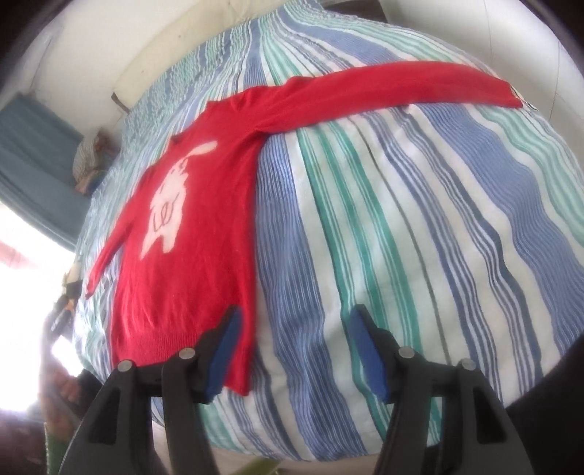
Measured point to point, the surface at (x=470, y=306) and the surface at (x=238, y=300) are 16.8cm apart.
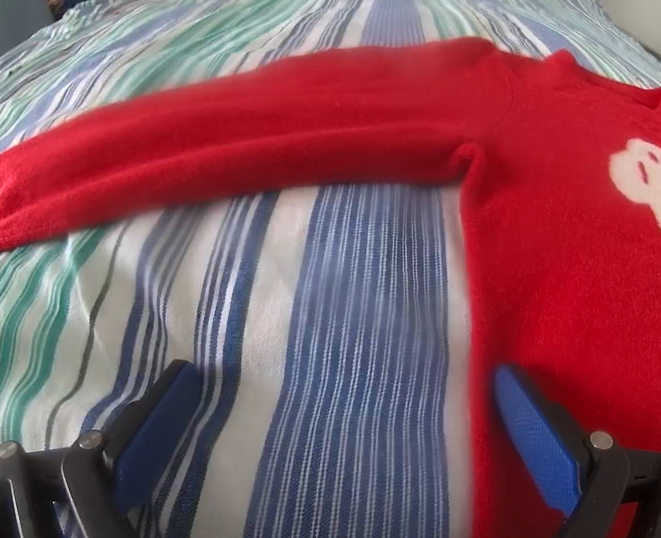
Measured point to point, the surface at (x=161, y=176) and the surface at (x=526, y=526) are 17.7cm apart.
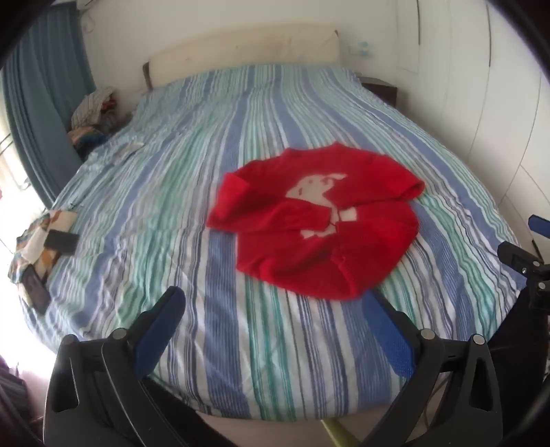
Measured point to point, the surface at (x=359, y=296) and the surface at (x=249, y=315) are 17.5cm apart.
